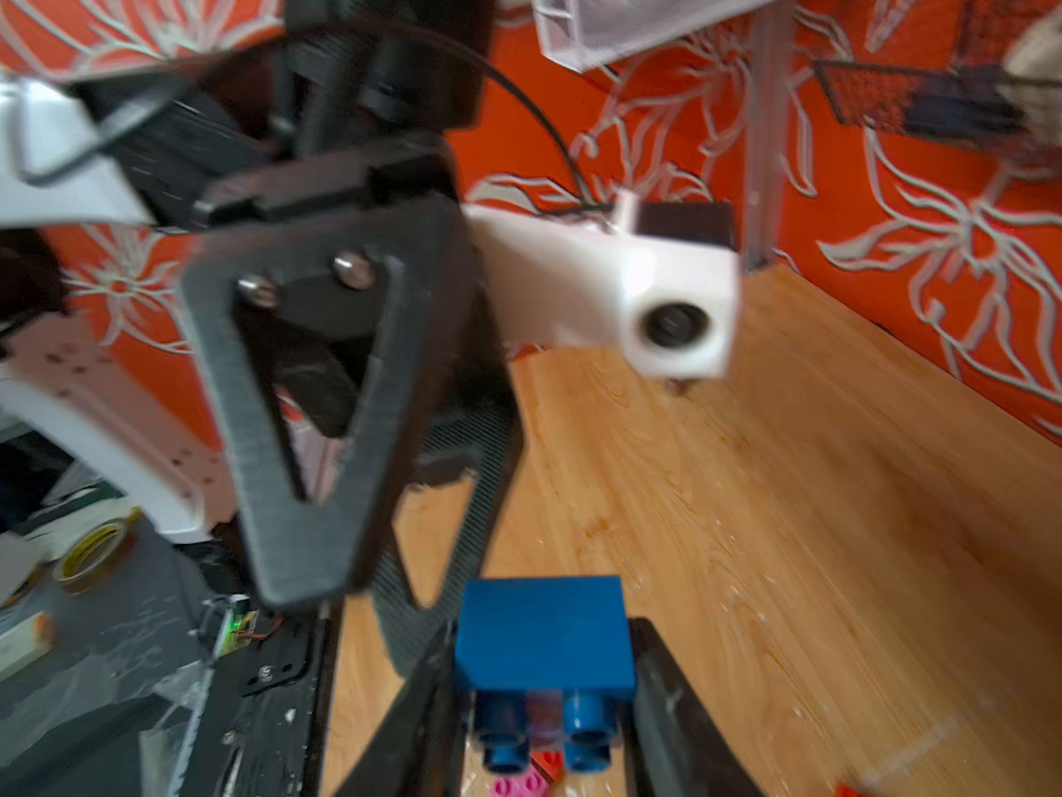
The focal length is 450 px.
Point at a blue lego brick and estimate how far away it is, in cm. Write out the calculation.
Position in the image: (542, 632)
Opposite edges: (457, 638), (629, 638)
Size in the image = 629 - 457 = 172 px
True size ~ 3.1 cm
Depth = focal length * true size / size in the image = 450 * 3.1 / 172 = 8.1 cm
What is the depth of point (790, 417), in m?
0.513
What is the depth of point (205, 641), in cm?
49.4
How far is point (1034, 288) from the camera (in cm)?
41.5
